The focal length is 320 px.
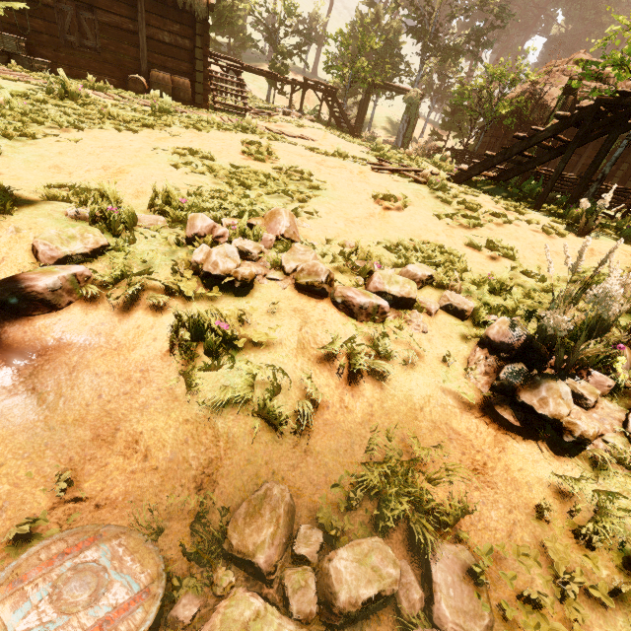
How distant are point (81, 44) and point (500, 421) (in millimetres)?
16273

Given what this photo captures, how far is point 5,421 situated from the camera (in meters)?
2.07

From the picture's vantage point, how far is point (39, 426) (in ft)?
7.04

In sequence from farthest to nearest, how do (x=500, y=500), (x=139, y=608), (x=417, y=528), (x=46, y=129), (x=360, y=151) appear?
(x=360, y=151) → (x=46, y=129) → (x=500, y=500) → (x=417, y=528) → (x=139, y=608)

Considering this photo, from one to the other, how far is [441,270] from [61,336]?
421 cm

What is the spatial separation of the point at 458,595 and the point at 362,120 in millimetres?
25000

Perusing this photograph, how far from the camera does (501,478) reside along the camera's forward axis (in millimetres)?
2494

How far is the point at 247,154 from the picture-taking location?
22.2 ft

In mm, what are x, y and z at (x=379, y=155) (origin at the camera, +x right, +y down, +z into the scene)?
(2132, -5372, 10578)

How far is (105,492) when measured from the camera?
79.4 inches

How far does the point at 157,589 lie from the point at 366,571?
118 cm

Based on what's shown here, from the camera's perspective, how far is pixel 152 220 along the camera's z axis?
3717 mm

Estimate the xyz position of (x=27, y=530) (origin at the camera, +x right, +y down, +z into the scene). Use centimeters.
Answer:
(-158, 118, 173)

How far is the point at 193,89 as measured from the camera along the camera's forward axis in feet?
42.3

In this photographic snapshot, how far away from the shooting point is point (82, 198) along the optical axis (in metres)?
3.78

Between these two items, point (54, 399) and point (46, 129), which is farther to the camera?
point (46, 129)

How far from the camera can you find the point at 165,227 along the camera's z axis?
3697mm

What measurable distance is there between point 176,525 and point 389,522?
1439 mm

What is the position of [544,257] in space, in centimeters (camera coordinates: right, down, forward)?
(369, -93, 508)

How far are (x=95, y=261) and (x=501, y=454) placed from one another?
4.10 m

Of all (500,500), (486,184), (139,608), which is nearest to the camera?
(139,608)

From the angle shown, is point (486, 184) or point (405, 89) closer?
point (486, 184)

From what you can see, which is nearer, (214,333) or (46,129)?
(214,333)
